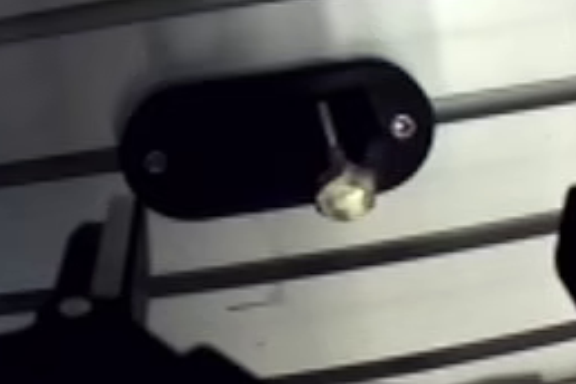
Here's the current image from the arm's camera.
**Question:** Tell me if the black oval holder plate @ x=226, y=155 is wider than 6 cm. (yes/no)
**Answer:** no

**Question:** camera to the black oval holder plate @ x=226, y=155 distance pls
Reply in plain English.
**Answer:** Roughly 27.8 cm.

**Question:** What's the physical length of the black oval holder plate @ x=226, y=155? Reply in plain English.
**Answer:** around 10.4 cm

